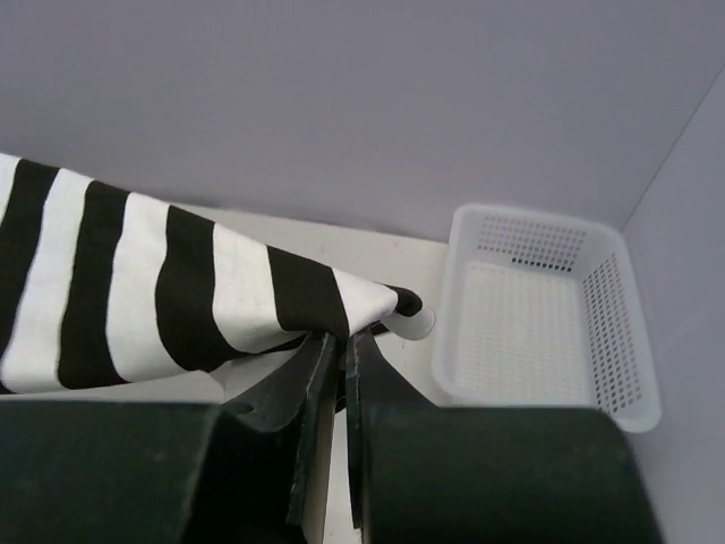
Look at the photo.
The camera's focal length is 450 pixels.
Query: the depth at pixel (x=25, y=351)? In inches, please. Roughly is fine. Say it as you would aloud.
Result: Six inches.
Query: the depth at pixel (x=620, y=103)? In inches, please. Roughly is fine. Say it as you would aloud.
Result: Twenty-three inches.
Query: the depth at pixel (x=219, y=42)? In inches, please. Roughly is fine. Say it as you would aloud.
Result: Twenty-five inches.
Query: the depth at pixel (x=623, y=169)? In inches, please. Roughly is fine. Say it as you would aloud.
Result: Twenty-six inches.
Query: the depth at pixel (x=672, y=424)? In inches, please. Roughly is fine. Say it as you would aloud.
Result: Twenty inches.
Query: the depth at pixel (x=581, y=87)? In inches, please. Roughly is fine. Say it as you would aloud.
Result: Twenty-three inches.
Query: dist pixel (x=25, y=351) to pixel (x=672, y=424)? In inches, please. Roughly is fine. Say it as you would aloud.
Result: Twenty-four inches.
